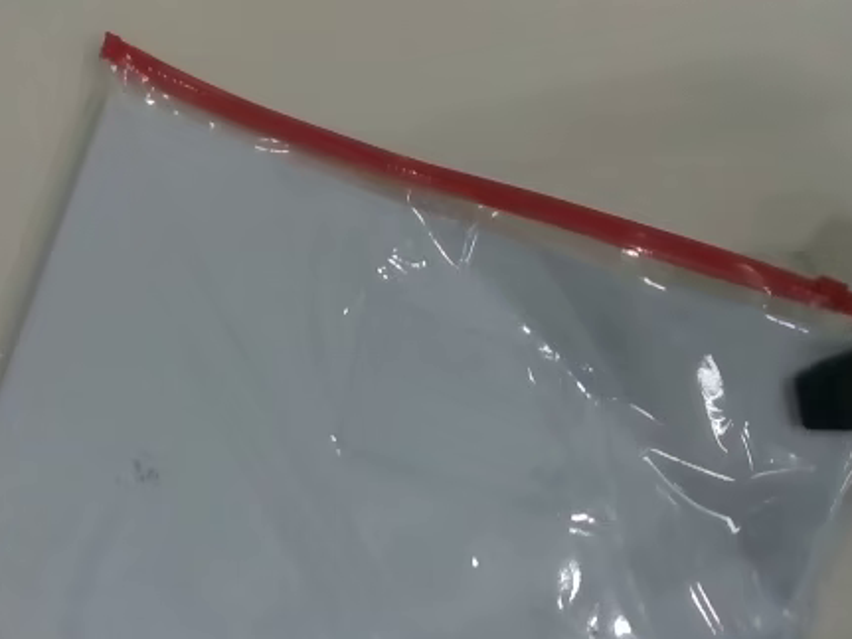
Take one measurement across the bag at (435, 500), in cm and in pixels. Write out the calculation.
Physical size ≈ 29.0 cm
Endpoints: (8, 354), (801, 625)
Apparent size = √((801 - 8)² + (625 - 354)²) = 838 px
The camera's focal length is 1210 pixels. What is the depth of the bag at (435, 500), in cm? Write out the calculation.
Distance from the camera = focal length × physical size / apparent size = 1210 × 29.0 / 838 = 41.9 cm
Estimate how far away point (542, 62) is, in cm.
45.6
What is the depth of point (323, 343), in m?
0.419
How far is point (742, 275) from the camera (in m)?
0.461
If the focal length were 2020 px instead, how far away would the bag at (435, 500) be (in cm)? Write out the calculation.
Distance from the camera = focal length × physical size / apparent size = 2020 × 29.0 / 838 = 69.9 cm
